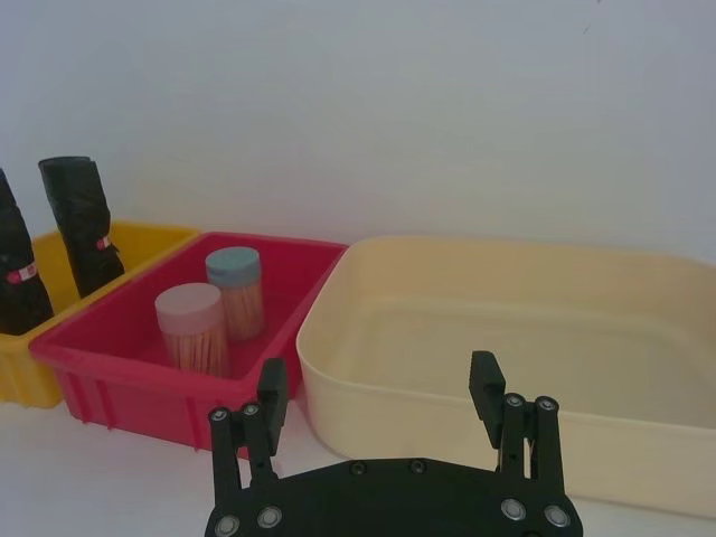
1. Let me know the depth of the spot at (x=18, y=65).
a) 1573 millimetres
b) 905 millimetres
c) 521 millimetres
c
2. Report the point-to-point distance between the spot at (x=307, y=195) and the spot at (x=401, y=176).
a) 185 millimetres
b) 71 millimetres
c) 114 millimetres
c
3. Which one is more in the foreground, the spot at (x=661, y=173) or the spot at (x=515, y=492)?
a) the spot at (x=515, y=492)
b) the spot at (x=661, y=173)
a
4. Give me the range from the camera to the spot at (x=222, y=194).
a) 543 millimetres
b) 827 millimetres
a
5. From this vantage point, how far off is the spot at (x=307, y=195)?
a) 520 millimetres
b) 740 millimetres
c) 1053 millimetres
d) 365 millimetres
a
